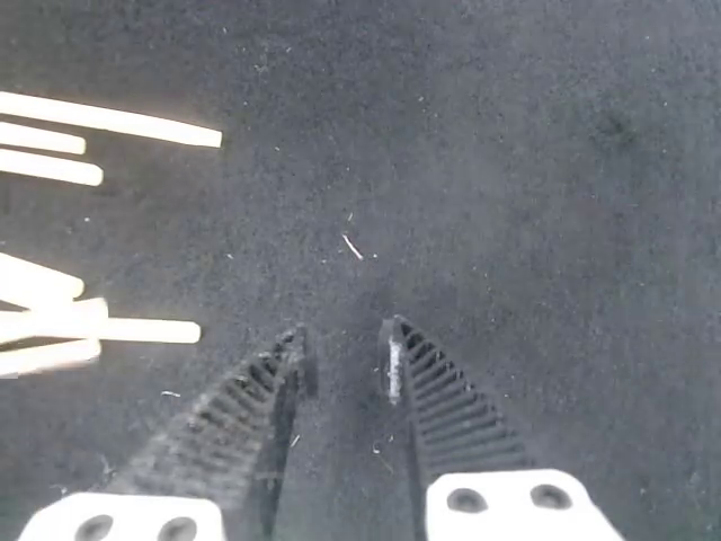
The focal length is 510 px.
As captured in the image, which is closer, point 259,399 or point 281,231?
point 259,399

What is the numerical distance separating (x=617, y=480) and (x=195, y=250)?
14.1 centimetres

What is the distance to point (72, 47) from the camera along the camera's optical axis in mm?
147

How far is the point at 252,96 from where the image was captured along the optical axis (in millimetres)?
151

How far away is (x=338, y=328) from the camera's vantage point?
0.148m

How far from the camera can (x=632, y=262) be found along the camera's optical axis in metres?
0.158

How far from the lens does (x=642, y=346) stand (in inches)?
6.13

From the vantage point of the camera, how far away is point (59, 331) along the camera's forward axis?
140mm

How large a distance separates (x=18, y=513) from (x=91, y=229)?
79 millimetres

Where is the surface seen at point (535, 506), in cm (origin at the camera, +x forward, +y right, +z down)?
(7.6, 2.7, 3.6)

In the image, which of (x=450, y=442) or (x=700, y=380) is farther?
(x=700, y=380)

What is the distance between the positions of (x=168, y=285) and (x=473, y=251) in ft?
0.292

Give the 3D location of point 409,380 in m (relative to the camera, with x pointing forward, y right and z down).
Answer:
(0.107, 0.012, 0.025)

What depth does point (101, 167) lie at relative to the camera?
14.5cm

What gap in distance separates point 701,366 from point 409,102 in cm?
12.0

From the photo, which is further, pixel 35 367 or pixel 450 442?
pixel 35 367

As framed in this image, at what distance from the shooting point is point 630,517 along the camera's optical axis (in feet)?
0.496

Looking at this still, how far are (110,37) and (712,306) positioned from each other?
0.649 feet

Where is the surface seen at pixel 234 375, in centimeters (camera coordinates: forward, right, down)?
(10.7, -2.5, 2.4)

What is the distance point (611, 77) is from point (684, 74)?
2.5 centimetres

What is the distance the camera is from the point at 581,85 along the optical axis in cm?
16.1
